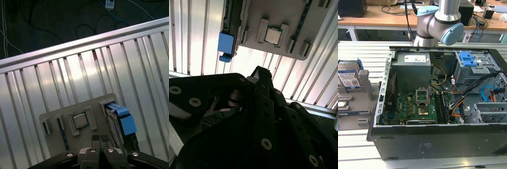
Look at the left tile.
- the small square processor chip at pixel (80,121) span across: 0.032m.
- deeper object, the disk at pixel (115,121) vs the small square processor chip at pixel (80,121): The small square processor chip.
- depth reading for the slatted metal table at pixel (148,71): 0.386m.
